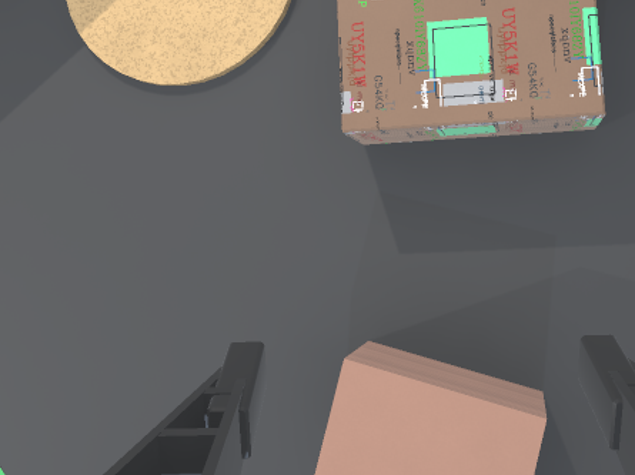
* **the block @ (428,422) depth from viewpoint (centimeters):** 24
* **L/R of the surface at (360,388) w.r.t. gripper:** left
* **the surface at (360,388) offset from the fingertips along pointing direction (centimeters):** 7
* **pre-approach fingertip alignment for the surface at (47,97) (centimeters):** left by 14, up by 2
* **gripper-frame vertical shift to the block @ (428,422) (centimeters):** down by 6
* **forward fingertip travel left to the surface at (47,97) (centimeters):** 18
